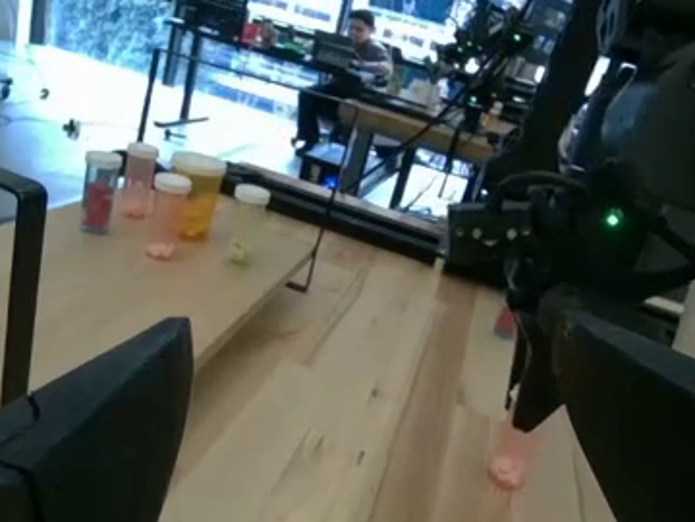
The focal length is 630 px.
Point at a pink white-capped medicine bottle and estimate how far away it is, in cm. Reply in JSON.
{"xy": [174, 186], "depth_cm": 47.5}
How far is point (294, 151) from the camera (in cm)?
328.5
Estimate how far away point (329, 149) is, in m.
3.09
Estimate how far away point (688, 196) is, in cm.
26.5
